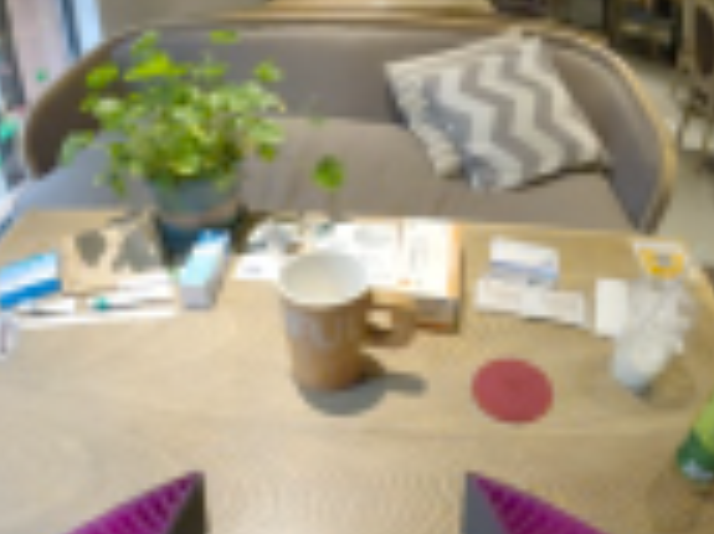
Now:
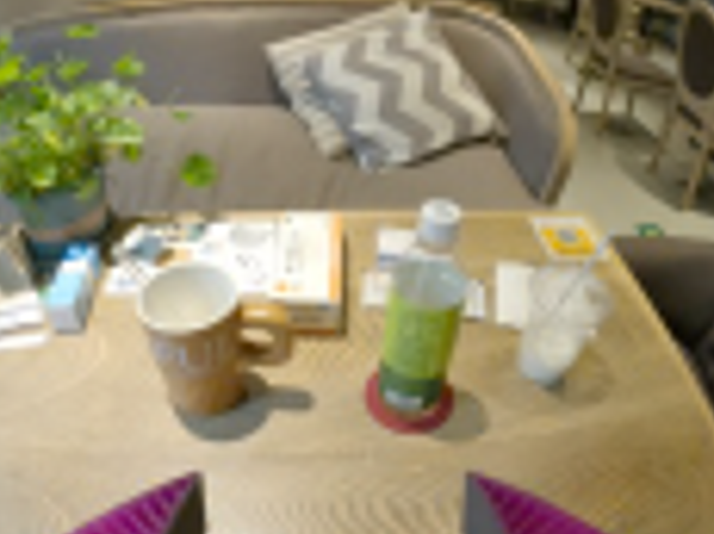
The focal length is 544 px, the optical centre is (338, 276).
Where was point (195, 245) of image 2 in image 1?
[321, 242]
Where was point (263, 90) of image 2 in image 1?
[381, 107]
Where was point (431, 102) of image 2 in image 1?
[541, 128]
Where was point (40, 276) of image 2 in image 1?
[171, 257]
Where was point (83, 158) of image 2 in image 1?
[222, 152]
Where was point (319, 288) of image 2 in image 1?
[438, 286]
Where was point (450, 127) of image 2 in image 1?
[558, 153]
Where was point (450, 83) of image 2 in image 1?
[560, 111]
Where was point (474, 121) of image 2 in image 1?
[582, 149]
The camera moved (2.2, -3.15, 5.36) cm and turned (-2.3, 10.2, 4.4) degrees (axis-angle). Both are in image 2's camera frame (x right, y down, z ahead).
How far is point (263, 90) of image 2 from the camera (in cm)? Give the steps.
Same point in image 1: (381, 107)
Lens distortion: too large to triangulate
Estimated depth ≈ 153.6 cm
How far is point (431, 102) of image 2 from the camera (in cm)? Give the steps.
Same point in image 1: (541, 128)
Lens distortion: too large to triangulate
Estimated depth ≈ 131.2 cm
